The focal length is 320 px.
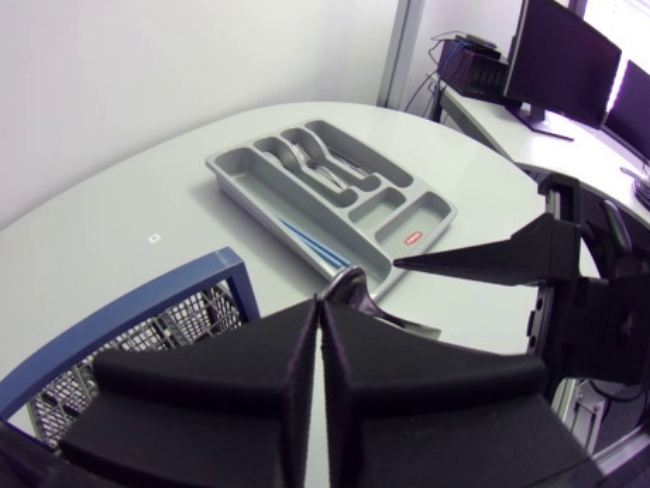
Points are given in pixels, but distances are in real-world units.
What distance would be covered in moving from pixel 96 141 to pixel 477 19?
1916mm

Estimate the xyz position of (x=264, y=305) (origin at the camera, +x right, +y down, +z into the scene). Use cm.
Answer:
(-7.7, 7.9, 39.8)

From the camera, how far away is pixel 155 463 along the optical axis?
0.098ft

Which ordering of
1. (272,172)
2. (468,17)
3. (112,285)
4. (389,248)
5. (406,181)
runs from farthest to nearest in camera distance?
(468,17), (406,181), (272,172), (389,248), (112,285)

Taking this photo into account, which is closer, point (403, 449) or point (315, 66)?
point (403, 449)

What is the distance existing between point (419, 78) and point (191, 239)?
139.5 centimetres

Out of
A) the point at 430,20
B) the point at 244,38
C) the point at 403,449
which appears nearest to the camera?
the point at 403,449

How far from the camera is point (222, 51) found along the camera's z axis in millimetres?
617

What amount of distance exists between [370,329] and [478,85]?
1.38 m

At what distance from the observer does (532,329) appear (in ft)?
0.47

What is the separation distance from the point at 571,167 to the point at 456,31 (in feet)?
3.11

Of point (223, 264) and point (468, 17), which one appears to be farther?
point (468, 17)

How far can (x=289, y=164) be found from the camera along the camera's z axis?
0.58m

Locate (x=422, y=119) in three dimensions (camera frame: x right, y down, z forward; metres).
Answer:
(0.294, -0.371, 0.877)

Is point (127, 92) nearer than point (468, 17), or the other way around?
point (127, 92)

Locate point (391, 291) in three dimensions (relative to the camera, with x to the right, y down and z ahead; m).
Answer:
(0.092, 0.066, 0.437)

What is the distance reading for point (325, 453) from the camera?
0.28m

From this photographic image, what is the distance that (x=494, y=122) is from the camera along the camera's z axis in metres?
0.99

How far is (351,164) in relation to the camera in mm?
631

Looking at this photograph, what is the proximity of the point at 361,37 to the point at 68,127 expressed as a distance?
0.96 m

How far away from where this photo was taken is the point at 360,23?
0.90 meters

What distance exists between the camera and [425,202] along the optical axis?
56.0cm

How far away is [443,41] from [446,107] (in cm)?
32.0
